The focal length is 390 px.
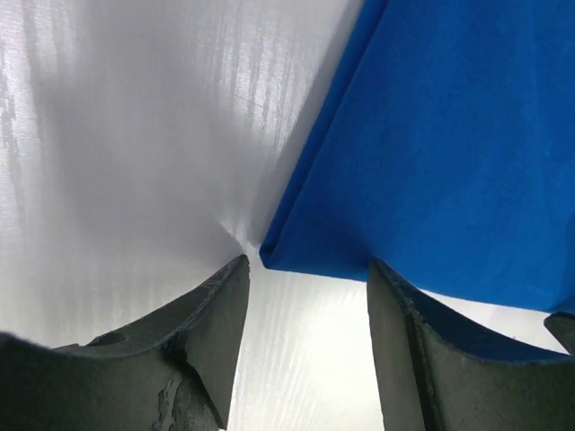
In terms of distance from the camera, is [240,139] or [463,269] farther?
[463,269]

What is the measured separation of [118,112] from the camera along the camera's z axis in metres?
0.112

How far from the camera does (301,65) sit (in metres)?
0.125

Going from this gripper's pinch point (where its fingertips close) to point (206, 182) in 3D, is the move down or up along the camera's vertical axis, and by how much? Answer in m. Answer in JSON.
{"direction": "up", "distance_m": 0.030}

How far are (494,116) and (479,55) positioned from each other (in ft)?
0.085

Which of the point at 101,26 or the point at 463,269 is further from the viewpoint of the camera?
the point at 463,269

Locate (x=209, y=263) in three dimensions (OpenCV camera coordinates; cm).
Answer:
(-2.9, 1.8, 14.7)

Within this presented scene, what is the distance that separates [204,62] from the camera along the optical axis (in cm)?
11.4

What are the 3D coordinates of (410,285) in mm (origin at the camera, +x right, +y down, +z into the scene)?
(36, 20, 110)

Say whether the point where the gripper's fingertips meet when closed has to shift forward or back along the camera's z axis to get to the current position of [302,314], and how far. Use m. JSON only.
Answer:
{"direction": "forward", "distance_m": 0.029}

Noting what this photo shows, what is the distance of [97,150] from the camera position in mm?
114

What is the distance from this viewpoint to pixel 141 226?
13.0 centimetres

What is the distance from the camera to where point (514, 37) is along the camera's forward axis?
12.9 cm

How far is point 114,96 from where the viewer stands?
11.0 centimetres

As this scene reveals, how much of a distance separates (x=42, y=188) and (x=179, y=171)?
0.038 m

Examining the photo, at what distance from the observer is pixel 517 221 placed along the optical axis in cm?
17.8

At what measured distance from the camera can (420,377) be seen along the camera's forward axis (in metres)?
0.075

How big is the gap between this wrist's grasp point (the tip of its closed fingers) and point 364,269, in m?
0.028

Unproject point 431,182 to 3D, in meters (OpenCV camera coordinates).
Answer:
(0.057, -0.013, 0.150)

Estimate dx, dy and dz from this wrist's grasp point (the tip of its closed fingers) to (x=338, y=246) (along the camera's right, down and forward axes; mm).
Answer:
(13, -7, 2)

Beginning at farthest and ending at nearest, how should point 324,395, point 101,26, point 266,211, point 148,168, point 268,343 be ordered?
point 324,395 > point 268,343 > point 266,211 > point 148,168 > point 101,26

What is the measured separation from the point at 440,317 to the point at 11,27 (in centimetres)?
12.1

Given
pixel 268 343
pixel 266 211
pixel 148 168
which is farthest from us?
pixel 268 343

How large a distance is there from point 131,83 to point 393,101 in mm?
81

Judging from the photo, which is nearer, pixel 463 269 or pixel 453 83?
pixel 453 83

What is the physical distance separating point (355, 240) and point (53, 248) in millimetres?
103
